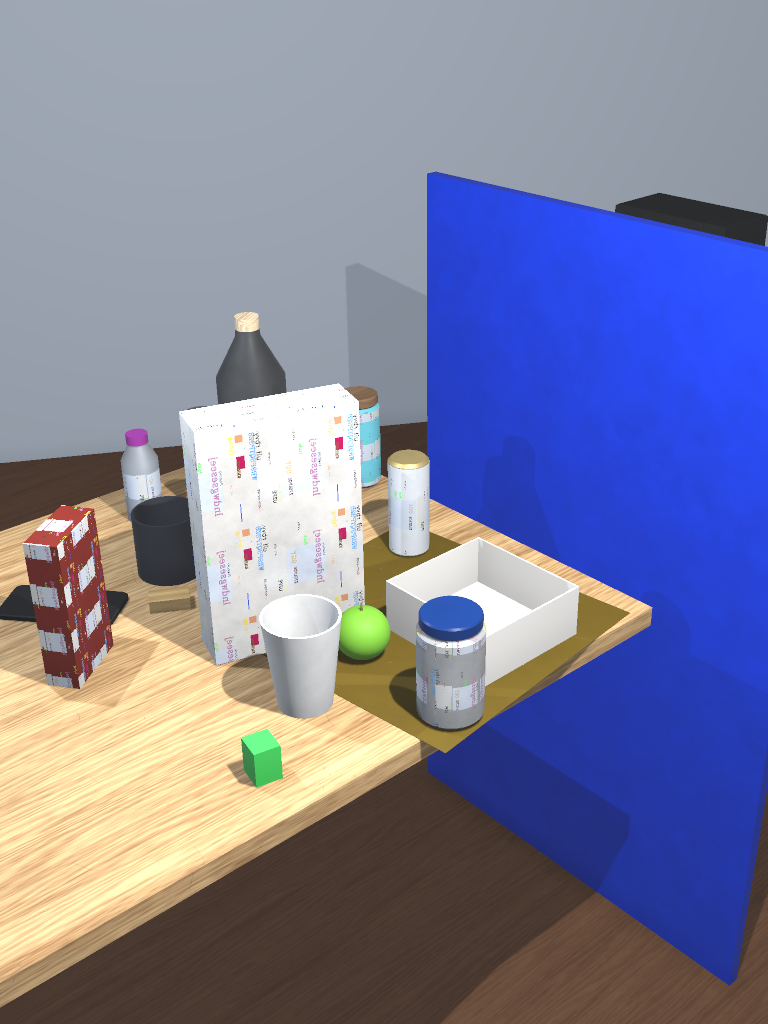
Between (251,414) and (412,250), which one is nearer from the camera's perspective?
(251,414)

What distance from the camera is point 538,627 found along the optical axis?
1.39m

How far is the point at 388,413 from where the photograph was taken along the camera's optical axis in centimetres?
415.2

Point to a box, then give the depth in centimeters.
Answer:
(272,509), 134.5 centimeters

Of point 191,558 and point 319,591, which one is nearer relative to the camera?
point 319,591

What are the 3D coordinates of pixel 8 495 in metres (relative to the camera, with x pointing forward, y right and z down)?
(3.755, -1.141, -0.050)

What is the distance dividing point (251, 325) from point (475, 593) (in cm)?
43.0

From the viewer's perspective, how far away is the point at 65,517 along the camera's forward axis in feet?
4.40

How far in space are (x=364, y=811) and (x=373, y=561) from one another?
1.02m

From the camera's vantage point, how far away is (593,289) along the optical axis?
181.6 centimetres

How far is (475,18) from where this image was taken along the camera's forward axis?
3.63 meters

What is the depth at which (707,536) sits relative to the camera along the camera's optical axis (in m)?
1.80

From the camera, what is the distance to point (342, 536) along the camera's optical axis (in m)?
1.40

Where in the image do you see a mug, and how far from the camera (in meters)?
(163,544), 1.533 meters

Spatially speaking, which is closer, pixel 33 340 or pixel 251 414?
pixel 251 414

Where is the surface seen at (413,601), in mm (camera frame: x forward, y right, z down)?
(1407, 34, 102)

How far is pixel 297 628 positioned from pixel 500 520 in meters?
0.87

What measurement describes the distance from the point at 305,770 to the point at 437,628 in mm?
195

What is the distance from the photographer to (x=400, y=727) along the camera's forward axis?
1.30 m
